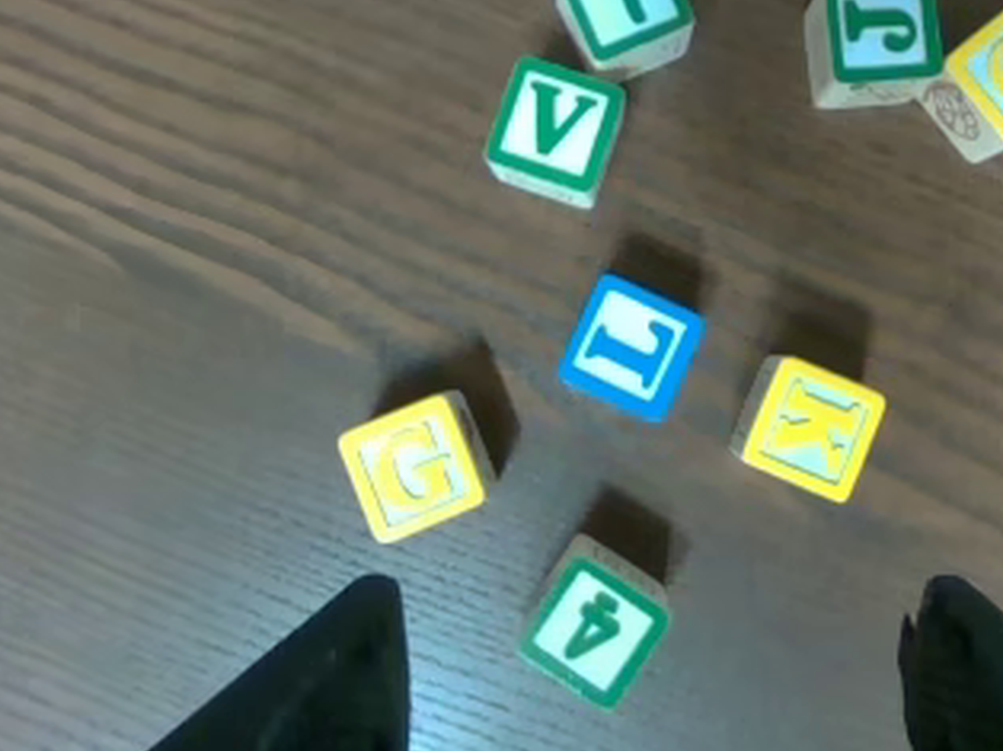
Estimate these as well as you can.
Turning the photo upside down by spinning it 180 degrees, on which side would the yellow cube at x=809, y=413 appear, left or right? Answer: left
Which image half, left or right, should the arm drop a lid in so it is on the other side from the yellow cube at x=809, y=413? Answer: left
